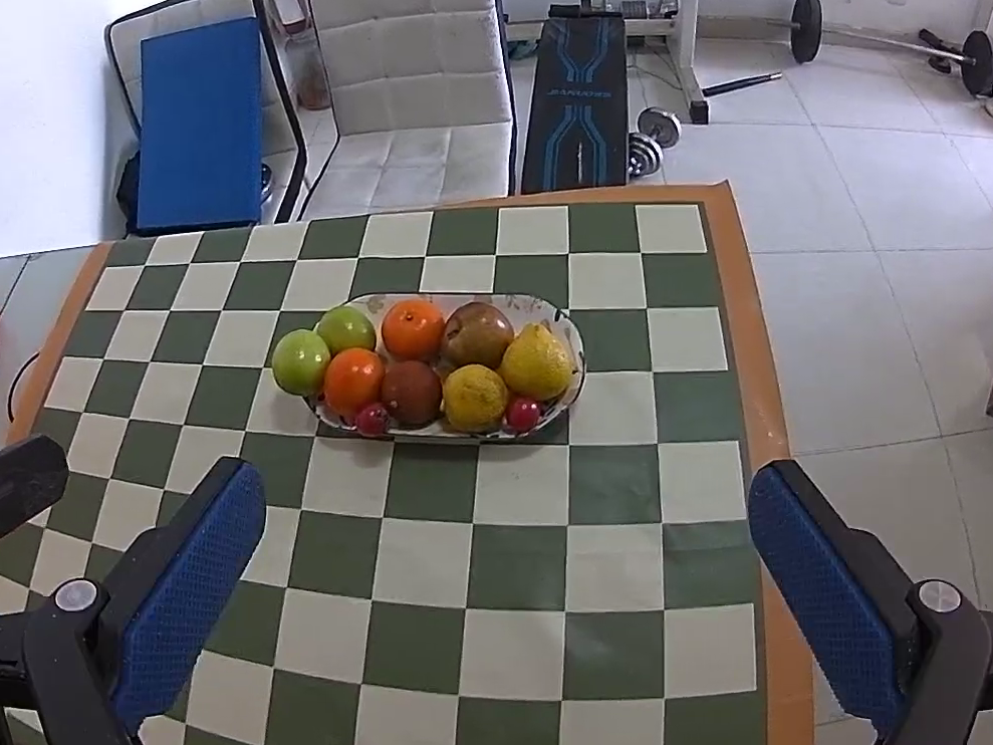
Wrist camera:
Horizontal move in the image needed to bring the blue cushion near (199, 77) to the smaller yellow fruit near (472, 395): right.
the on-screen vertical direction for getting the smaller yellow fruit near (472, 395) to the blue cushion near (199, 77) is up
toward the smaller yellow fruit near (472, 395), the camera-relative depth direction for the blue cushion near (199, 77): closer
